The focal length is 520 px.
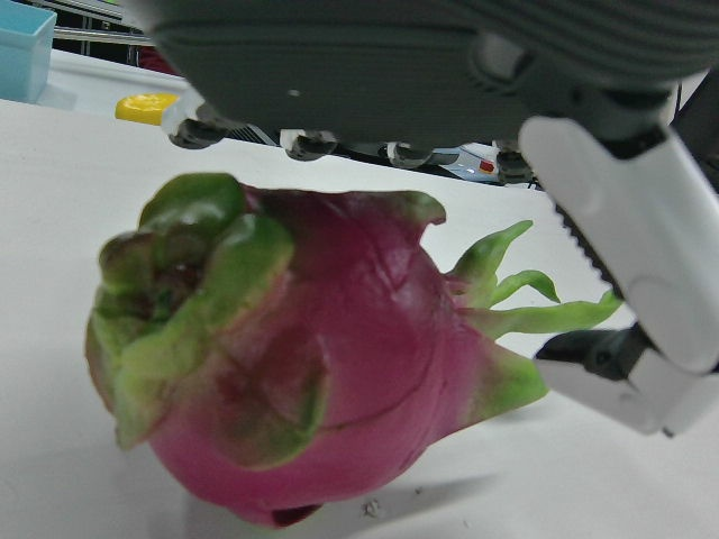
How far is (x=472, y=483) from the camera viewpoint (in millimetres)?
217

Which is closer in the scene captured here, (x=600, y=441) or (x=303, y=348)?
(x=303, y=348)

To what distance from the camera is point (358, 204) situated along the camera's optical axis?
0.150m

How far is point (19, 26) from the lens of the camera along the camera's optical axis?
0.741 m

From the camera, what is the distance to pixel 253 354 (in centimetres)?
11.5

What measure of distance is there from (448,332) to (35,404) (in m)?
0.150

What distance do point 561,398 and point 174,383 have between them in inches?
9.61

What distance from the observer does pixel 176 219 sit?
13.0 centimetres

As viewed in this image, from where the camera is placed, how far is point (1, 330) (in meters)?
0.213

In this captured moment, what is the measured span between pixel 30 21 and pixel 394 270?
85.2cm

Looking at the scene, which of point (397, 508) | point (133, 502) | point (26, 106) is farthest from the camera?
point (26, 106)

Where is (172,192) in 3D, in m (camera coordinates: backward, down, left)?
(-0.137, -0.020, 0.050)

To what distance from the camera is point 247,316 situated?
11.1 cm

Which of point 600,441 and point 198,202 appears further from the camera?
point 600,441

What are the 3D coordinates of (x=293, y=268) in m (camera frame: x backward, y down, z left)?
(-0.122, 0.000, 0.016)

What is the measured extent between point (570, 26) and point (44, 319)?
0.237 m

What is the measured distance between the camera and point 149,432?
0.388ft
